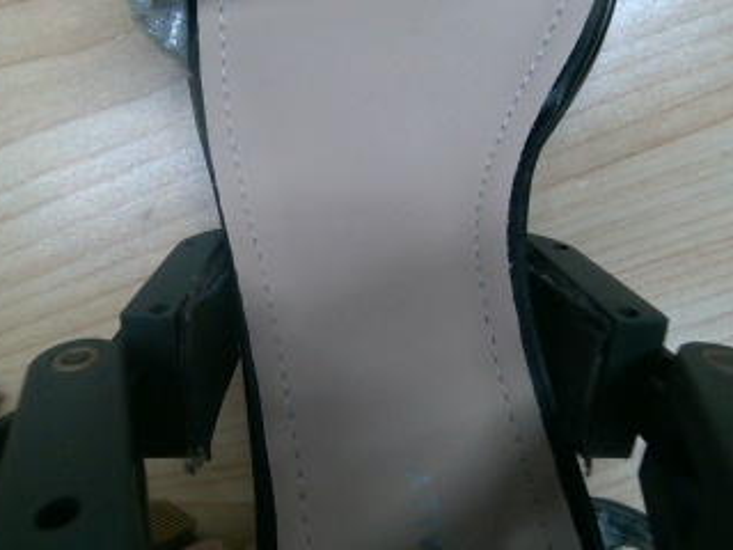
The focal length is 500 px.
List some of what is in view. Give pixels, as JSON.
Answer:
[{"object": "pink insole", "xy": [372, 285]}]

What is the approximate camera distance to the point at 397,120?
0.259 ft

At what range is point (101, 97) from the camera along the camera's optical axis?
0.106 metres

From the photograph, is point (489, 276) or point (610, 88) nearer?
point (489, 276)

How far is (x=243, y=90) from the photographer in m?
0.081

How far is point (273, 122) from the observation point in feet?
0.262

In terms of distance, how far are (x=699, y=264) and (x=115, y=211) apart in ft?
0.434

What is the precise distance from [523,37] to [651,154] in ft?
0.160

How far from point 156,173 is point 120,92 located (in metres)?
0.019

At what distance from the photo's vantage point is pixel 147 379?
0.239ft

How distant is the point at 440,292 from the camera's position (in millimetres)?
83

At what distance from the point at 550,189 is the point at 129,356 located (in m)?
0.092

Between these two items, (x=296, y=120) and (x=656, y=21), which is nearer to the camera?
(x=296, y=120)

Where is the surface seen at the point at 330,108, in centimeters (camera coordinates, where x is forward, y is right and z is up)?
(8.0, -0.6, 2.7)

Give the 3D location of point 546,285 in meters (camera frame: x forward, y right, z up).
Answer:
(0.086, 0.030, -0.002)

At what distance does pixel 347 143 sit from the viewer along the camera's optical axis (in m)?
0.079

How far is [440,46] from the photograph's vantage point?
0.266ft
